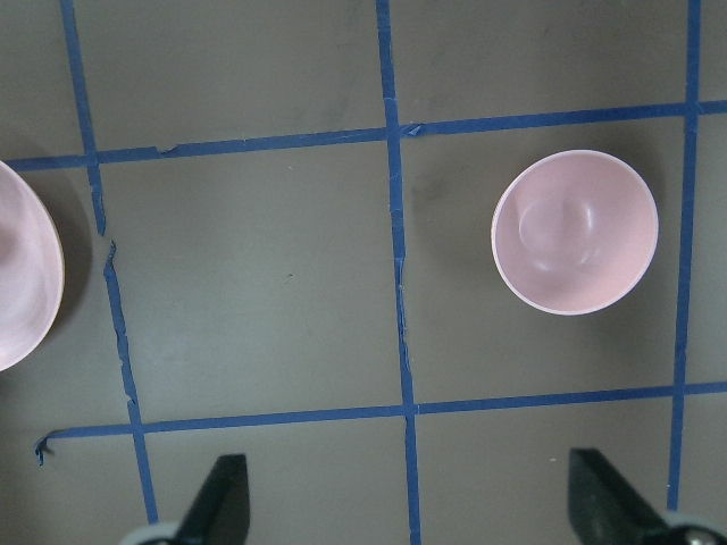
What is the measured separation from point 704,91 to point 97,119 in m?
0.478

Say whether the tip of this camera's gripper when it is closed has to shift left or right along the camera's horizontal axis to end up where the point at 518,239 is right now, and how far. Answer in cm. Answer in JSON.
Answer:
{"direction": "right", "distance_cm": 11.2}

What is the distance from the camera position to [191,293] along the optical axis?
1.458 ft

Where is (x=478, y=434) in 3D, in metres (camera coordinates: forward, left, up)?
(0.469, -0.101, -0.143)

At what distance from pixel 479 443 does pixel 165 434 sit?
0.281m

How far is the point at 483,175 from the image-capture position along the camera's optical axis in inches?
16.72

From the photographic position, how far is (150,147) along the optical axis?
1.379 ft

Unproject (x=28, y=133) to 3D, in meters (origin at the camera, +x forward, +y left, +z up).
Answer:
(0.419, 0.268, 0.112)

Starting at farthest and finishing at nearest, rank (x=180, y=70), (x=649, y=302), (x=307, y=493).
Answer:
1. (x=307, y=493)
2. (x=649, y=302)
3. (x=180, y=70)

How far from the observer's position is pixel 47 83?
1.350ft

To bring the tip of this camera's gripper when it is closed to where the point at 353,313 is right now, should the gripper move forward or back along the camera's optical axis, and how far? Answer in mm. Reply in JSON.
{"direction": "forward", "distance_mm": 287}

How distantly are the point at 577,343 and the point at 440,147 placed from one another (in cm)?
20.5

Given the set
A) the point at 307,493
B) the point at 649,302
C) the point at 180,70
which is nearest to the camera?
the point at 180,70

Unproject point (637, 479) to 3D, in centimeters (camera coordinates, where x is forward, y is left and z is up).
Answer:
(47.7, -24.8, -18.7)

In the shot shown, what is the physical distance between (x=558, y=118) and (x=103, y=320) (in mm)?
410

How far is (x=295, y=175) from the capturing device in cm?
42.4

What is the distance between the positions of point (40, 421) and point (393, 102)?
0.415 meters

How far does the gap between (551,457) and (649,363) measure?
0.118 m

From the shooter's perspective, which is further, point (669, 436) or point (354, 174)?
point (669, 436)

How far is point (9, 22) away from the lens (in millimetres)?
403

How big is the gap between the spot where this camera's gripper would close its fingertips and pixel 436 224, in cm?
29.3

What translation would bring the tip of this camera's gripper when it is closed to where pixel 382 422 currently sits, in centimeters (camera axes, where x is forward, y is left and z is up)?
(30.7, -0.3, -7.4)

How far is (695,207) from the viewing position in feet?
1.406

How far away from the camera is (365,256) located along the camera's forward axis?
43.8 centimetres

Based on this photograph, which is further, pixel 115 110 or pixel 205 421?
pixel 205 421

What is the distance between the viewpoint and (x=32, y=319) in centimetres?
43.6
